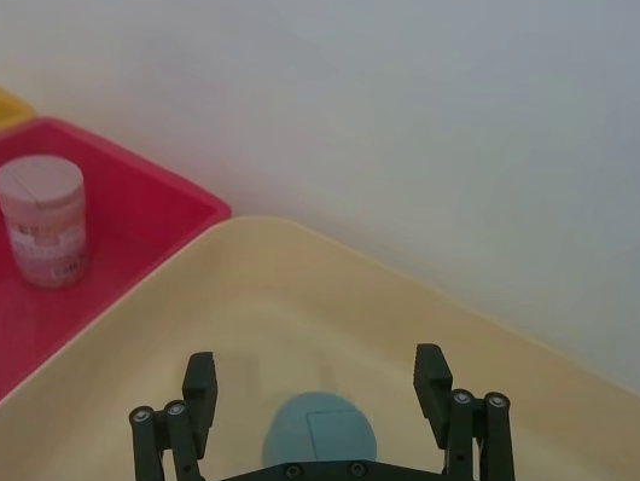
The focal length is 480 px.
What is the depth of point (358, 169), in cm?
36.5
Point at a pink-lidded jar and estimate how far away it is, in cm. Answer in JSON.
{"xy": [40, 189], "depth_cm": 28.7}
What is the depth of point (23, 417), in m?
0.208
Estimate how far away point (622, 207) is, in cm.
30.2
